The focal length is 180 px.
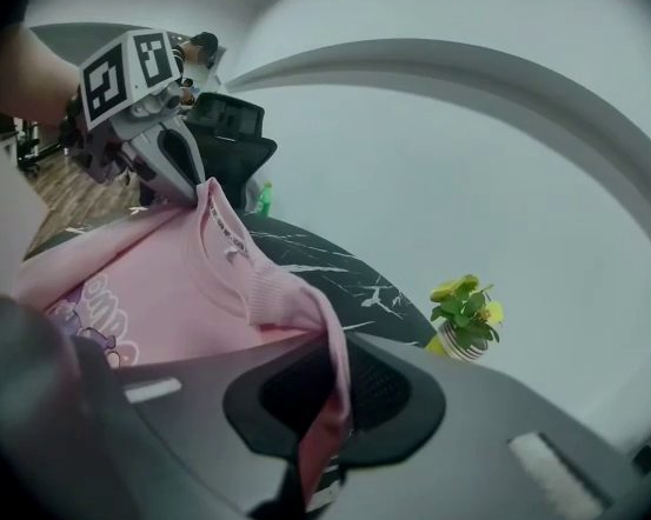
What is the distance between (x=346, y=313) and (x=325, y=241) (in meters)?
0.236

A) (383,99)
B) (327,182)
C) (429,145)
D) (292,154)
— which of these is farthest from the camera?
(292,154)

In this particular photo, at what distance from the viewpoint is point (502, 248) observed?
1.308ft

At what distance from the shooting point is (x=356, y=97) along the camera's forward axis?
673 mm

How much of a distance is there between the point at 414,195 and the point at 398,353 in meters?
0.644

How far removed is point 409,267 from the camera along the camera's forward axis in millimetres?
635

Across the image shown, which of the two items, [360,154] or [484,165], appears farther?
[360,154]

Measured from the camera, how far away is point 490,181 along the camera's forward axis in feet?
1.279

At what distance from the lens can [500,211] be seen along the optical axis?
38.4 cm

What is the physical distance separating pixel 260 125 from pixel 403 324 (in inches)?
38.08

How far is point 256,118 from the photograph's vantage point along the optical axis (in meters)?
0.645

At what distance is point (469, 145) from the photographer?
40.8cm

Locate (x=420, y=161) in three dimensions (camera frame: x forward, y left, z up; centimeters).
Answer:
(53.9, -34.6, 36.1)

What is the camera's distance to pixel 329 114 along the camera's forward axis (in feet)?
2.656

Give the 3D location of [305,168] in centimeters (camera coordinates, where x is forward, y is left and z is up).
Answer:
(98.8, 12.8, 54.5)

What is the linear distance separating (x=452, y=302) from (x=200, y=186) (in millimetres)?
346

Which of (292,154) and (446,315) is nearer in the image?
(446,315)
